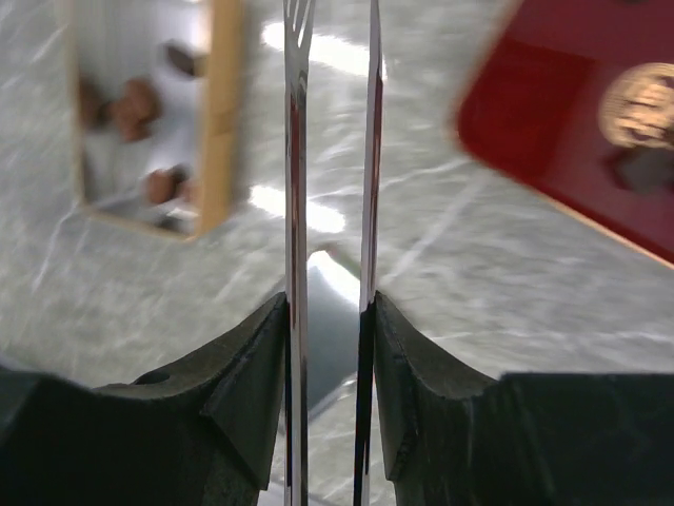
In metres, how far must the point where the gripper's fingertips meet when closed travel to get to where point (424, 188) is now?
0.202

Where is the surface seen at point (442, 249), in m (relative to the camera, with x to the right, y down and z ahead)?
(0.081, -0.001, 0.340)

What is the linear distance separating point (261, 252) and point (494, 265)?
203 mm

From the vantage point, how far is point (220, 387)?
0.236ft

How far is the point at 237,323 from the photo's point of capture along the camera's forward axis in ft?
1.361

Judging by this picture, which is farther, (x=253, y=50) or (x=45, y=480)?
(x=253, y=50)

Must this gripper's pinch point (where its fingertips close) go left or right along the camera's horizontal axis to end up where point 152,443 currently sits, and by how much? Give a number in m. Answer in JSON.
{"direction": "left", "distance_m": 0.019}

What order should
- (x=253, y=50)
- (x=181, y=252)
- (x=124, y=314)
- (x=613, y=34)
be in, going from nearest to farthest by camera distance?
(x=613, y=34), (x=253, y=50), (x=181, y=252), (x=124, y=314)

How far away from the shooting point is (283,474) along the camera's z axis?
0.468 m

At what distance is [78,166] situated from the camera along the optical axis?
0.397m

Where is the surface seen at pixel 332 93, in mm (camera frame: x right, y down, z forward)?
(-10, -122, 320)

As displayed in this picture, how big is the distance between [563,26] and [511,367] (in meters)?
0.265

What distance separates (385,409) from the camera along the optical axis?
0.099 metres

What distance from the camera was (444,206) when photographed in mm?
328

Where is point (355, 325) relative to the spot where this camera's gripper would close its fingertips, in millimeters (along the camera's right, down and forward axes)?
(15, 50, 233)

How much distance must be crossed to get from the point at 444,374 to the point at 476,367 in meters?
0.318

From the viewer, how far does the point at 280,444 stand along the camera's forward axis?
1.497 ft

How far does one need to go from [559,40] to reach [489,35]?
0.149ft

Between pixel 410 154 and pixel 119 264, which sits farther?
pixel 119 264

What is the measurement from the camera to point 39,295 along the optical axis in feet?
1.547

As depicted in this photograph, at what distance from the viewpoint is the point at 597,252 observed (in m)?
0.312

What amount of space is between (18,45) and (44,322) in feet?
0.977

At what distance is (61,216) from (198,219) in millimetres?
200

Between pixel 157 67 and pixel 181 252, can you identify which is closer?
pixel 157 67

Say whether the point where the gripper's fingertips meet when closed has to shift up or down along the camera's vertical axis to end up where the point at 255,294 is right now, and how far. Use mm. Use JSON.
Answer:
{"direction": "down", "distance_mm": 24}

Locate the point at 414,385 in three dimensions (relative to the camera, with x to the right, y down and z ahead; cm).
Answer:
(1.2, 2.3, 7.0)

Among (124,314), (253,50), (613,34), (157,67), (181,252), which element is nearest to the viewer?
(613,34)
